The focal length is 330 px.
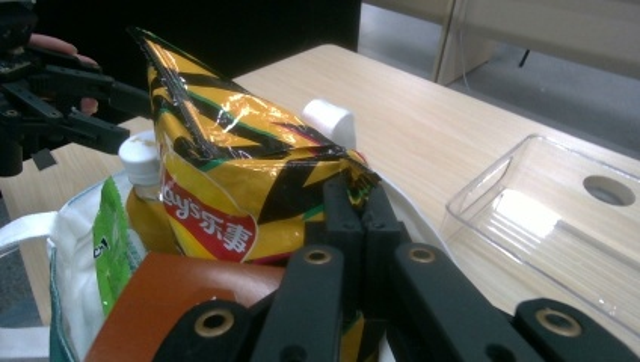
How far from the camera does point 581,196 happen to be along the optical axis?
1.197ft

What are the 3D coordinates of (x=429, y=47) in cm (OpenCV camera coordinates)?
(72.6, -89.0, 216.5)

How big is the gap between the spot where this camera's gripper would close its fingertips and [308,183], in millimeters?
14

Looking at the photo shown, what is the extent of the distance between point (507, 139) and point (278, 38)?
49.71 inches

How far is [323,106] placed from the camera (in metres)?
0.199

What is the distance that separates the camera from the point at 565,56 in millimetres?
1318

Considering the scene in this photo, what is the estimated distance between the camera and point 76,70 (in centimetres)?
28.4

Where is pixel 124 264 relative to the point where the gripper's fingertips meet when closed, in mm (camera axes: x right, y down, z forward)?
(-96, 31, 34)

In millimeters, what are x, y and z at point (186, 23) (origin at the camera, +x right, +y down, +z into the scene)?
(-478, -568, 1169)

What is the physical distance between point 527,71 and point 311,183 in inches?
91.41

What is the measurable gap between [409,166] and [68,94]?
1.174 feet

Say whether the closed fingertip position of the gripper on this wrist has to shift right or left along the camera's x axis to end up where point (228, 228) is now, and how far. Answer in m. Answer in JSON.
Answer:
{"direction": "left", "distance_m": 0.042}

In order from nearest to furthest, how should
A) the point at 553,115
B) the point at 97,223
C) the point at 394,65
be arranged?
the point at 97,223, the point at 553,115, the point at 394,65

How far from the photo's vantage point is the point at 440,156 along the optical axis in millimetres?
423

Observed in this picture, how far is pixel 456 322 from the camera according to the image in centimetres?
5.2

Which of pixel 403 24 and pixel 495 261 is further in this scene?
pixel 403 24

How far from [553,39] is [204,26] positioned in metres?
1.376

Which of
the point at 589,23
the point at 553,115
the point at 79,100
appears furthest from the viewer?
the point at 553,115

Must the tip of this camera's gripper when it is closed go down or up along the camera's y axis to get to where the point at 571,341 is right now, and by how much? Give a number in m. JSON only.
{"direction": "down", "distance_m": 0.018}

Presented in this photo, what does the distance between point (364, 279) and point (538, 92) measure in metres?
2.138

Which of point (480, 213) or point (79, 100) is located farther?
point (480, 213)

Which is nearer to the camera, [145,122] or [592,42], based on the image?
[145,122]

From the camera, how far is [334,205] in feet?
0.299

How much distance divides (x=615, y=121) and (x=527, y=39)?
0.661 meters

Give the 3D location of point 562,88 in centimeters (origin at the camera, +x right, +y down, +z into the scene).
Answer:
(135.3, -52.2, 181.6)

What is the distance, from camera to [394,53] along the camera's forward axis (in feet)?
6.904

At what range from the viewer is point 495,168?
0.292 meters
